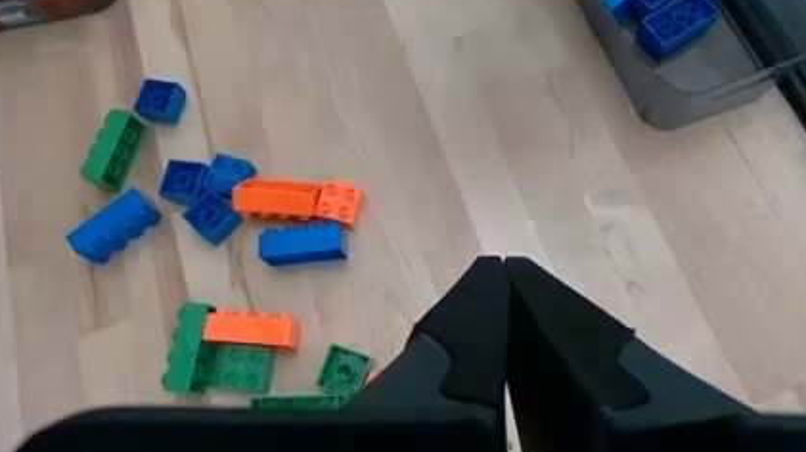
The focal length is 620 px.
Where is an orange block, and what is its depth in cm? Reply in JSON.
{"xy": [236, 326], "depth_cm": 45.7}
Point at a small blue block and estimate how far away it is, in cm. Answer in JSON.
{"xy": [209, 215], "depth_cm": 50.5}
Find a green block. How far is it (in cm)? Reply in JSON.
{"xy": [121, 136], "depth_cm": 52.3}
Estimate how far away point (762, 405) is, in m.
0.452
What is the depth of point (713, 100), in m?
0.503
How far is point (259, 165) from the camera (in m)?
0.537
